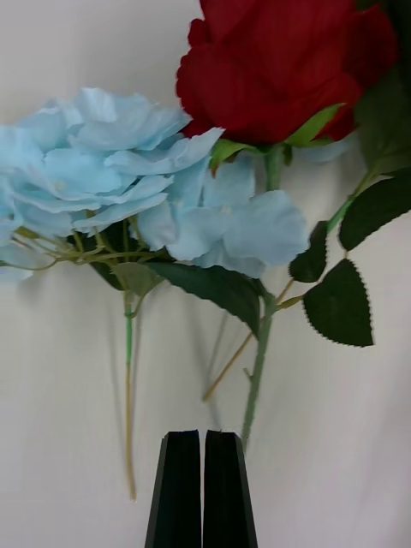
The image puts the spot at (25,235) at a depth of 0.188 m.
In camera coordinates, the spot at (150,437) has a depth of 0.255 m.
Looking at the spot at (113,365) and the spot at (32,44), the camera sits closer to the spot at (32,44).
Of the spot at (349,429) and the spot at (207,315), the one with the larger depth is the spot at (349,429).
